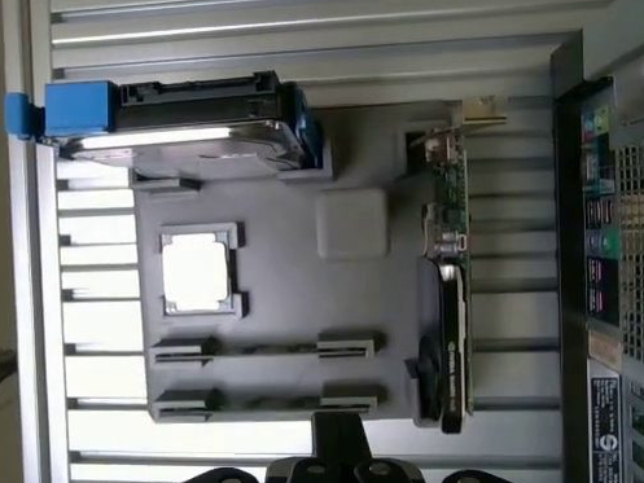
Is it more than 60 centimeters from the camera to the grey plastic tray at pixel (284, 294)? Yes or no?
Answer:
No
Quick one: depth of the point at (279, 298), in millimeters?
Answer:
Approx. 341 millimeters
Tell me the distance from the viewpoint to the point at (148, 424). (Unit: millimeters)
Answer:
Approx. 360 millimeters
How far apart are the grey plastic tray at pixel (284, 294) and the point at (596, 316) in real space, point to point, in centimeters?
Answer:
Approx. 19.1 centimeters
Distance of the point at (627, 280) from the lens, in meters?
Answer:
Approx. 0.276 meters
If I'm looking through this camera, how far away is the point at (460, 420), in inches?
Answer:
Approx. 10.6 inches
